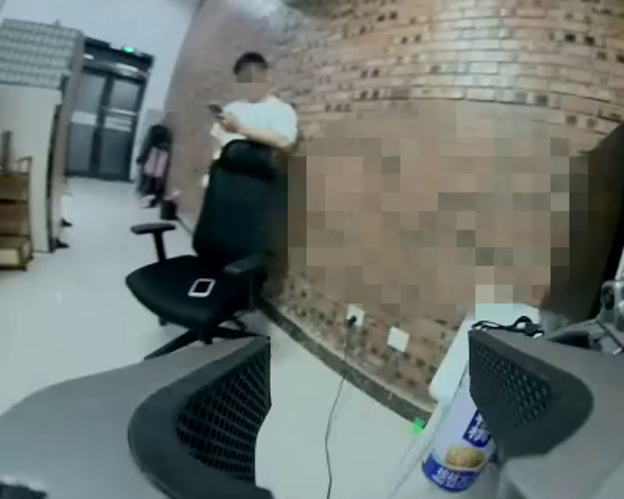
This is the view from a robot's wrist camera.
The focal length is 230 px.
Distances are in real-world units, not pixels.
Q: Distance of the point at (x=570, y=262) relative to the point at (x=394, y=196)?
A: 73.3 centimetres
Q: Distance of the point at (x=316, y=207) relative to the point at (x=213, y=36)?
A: 373.8 centimetres
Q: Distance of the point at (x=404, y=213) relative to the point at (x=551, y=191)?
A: 58.0 centimetres
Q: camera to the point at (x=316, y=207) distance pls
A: 131.0 centimetres
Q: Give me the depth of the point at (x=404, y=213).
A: 93.7 centimetres
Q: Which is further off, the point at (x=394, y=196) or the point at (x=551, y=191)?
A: the point at (x=394, y=196)
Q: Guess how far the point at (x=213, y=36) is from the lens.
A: 282.5 centimetres
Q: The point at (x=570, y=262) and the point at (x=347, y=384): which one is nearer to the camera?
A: the point at (x=570, y=262)
